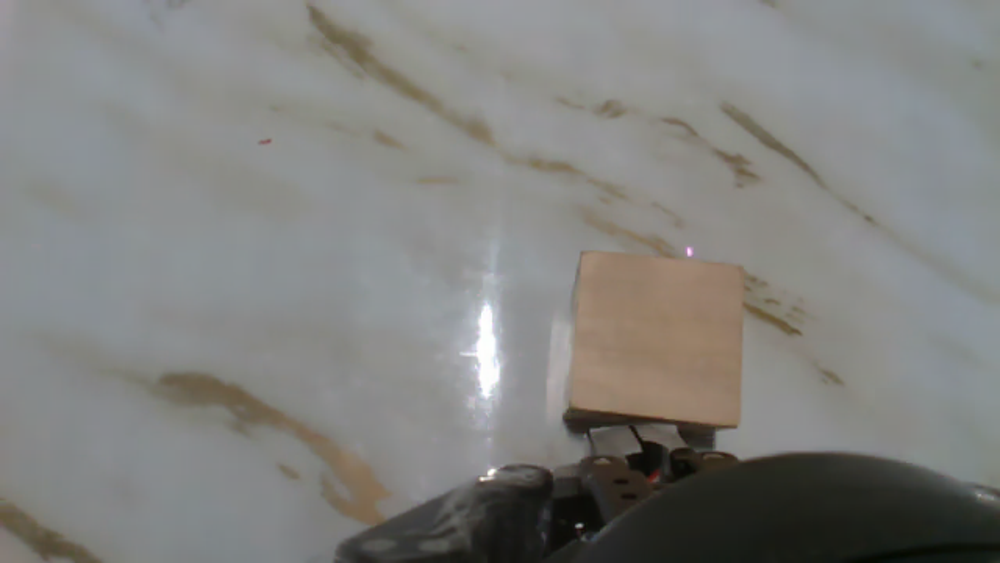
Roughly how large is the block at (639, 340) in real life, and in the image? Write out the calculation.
True span: about 5.1 cm
Edge pixels: (571, 338), (742, 343)
Apparent span = sqrt((742 - 571)^2 + (343 - 338)^2) = 171 px
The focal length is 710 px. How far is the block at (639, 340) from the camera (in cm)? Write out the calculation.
Distance = focal length * true span / apparent span = 710 * 5.1 / 171 = 21.2 cm
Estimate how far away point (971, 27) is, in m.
0.287
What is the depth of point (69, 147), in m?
0.279
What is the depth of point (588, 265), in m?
0.215
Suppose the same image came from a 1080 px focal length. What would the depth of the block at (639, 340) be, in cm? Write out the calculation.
Distance = focal length * true span / apparent span = 1080 * 5.1 / 171 = 32.2 cm
